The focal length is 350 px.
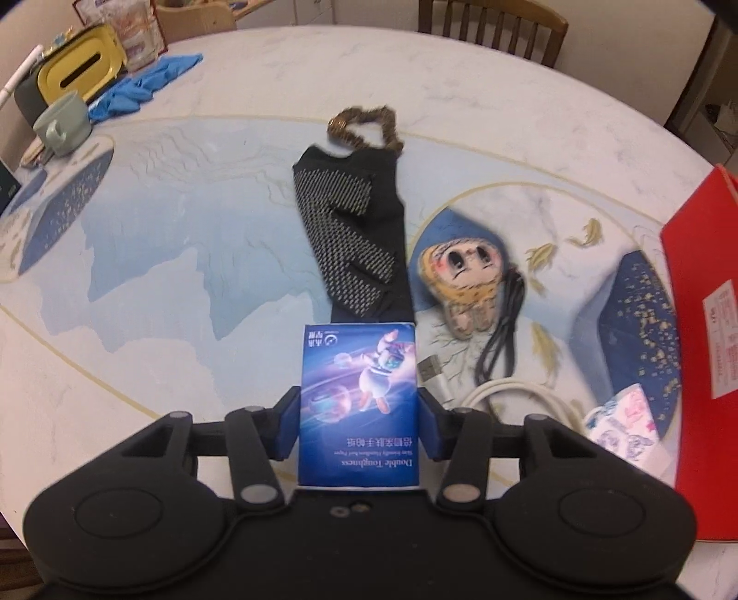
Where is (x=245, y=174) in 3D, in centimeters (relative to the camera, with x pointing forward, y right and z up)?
(26.3, -10.0, 11.9)

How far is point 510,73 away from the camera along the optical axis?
0.352 m

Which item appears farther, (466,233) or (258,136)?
(258,136)

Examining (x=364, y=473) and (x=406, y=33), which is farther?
(x=406, y=33)

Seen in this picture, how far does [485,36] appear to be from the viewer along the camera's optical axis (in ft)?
2.479

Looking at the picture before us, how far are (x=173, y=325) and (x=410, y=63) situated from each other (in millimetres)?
407

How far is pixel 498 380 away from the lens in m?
0.183

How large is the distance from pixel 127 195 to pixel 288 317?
228 mm

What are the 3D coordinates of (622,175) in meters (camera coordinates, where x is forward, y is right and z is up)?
(0.273, 0.283, 0.153)

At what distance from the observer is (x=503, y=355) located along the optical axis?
195mm

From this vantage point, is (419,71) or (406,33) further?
(406,33)

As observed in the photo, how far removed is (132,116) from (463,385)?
51.4 centimetres

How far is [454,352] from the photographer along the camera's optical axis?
19.8 cm

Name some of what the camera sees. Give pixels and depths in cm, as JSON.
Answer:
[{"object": "table", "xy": [185, 277], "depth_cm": 22.1}, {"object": "black glove", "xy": [355, 240], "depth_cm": 21.6}, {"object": "tissue pack", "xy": [359, 393], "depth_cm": 13.9}, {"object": "ruffled fabric scrunchie", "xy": [365, 127], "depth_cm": 28.5}]

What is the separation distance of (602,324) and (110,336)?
357mm

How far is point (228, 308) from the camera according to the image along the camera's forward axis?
8.31 inches

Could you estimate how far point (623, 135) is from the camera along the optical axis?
0.310 metres

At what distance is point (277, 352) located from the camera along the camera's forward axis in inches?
7.80
